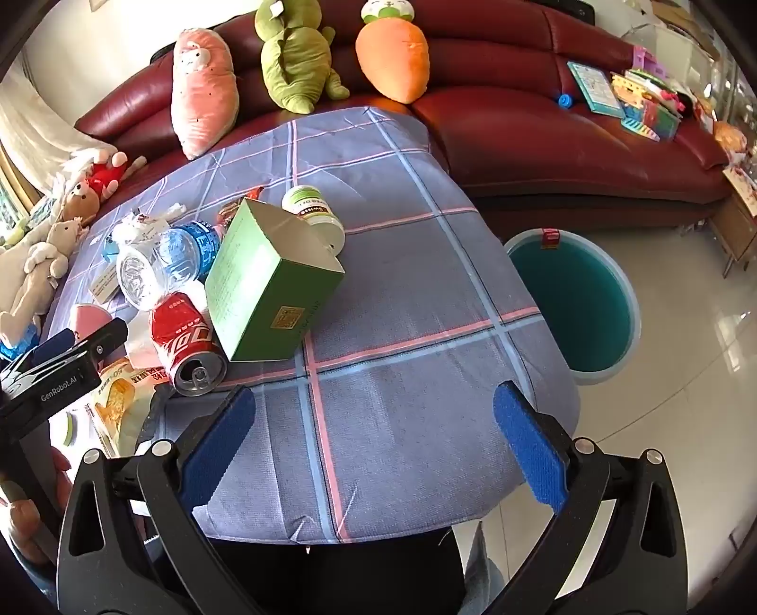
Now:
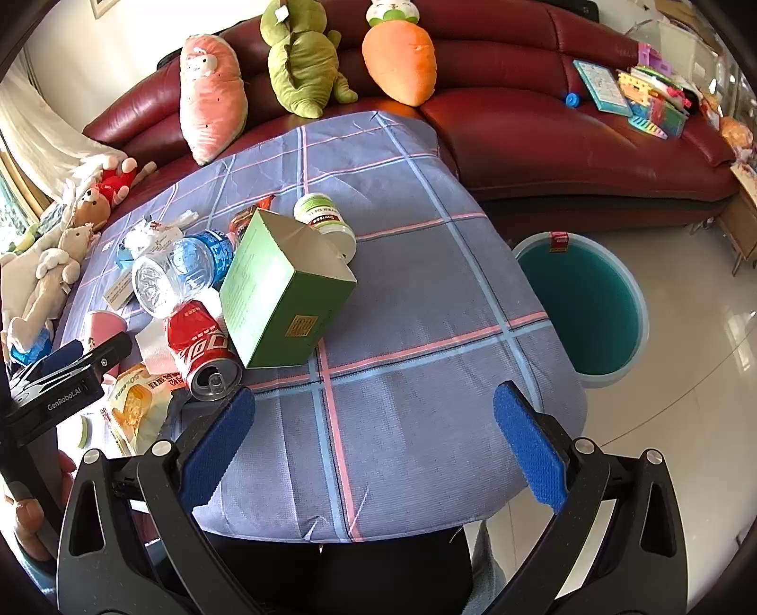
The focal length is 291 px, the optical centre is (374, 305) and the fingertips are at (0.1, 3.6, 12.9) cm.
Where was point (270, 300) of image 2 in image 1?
[255, 290]
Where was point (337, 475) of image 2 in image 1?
[324, 472]
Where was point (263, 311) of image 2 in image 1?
[248, 301]
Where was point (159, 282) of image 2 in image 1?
[143, 273]
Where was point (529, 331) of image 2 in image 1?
[521, 326]
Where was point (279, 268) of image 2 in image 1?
[265, 257]
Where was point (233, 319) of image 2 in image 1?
[217, 311]
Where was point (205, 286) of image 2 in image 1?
[190, 279]
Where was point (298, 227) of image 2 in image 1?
[286, 217]
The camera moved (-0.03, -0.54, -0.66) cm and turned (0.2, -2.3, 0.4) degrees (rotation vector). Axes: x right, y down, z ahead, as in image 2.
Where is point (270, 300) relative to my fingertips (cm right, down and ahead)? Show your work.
In image 1: (255, 290)
Lens distortion: small
Corrected for the turn = (255, 290) rotated by (-0.2, 2.3, -0.4) degrees = (268, 292)
Disparity in y = 292 - 300 = -8 px, too small to triangulate
Depth ~ 19.0 cm
Right of the camera ~ -7.1 cm
Down from the camera ~ -0.3 cm
Offset = (right, down, depth) - fingertips = (-7.1, -0.3, 19.0) - (0.1, 3.6, 12.9) = (-7.2, -3.9, 6.1) cm
Is that point where the fingertips would close? no
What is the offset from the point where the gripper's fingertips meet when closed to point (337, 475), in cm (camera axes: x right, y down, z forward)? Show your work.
In image 1: (324, 472)
Lens distortion: too large to triangulate
Depth ~ 19.8 cm
Right of the camera ~ -2.9 cm
Down from the camera ~ 13.3 cm
Offset = (right, down, depth) - fingertips = (-2.9, 13.3, 19.8) - (0.1, 3.6, 12.9) = (-3.0, 9.7, 6.9) cm
Is that point where the fingertips would close? no
